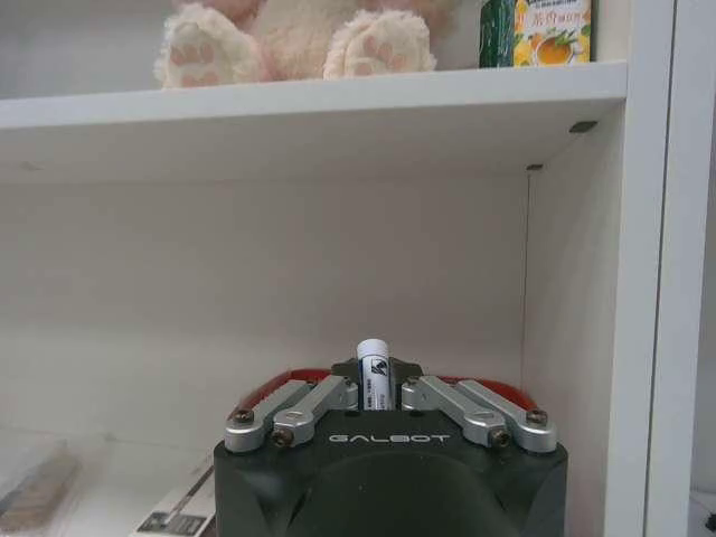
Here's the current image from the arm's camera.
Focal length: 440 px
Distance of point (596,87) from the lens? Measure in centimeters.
About 21.2 centimeters.
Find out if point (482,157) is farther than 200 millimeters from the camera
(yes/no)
Yes.
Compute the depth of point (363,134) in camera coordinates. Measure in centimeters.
About 28.9 centimeters.
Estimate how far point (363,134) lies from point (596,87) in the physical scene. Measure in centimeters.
About 13.6 centimeters.
